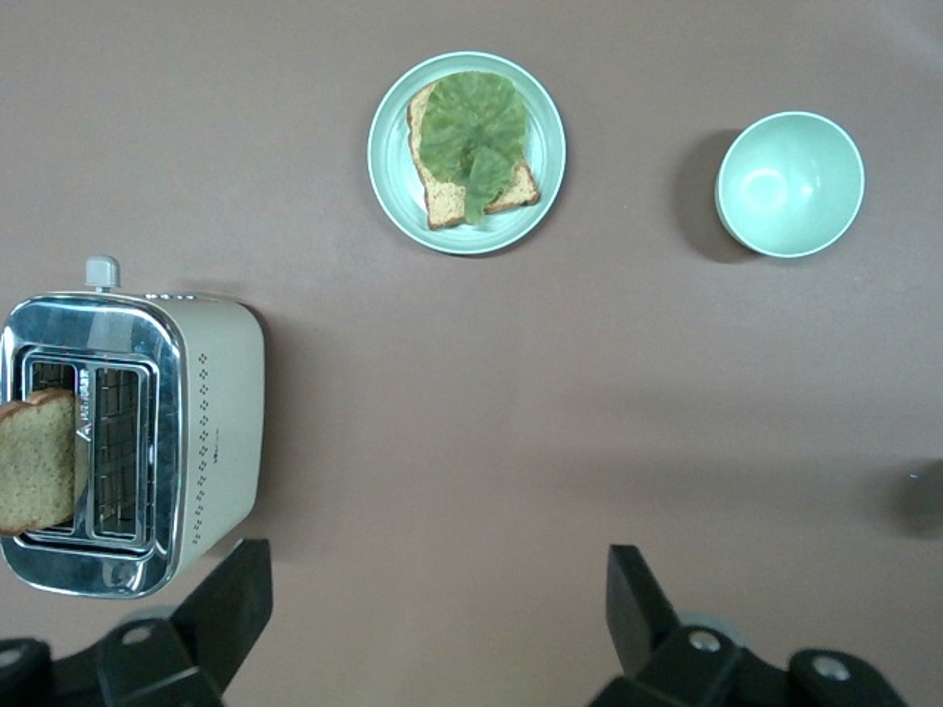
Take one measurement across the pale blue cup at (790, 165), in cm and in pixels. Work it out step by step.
True size ≈ 13.5 cm
Edge pixels: (790, 112), (790, 257)
Size in pixels = 257 − 112 = 145 px
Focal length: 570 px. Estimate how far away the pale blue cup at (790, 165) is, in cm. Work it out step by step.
Distance = focal length × true size ÷ size in pixels = 570 × 13.5 ÷ 145 = 53.1 cm
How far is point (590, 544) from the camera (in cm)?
63.0
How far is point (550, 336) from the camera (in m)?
0.611
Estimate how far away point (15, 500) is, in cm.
42.9
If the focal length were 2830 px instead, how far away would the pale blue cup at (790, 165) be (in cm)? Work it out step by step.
Distance = focal length × true size ÷ size in pixels = 2830 × 13.5 ÷ 145 = 263.5 cm
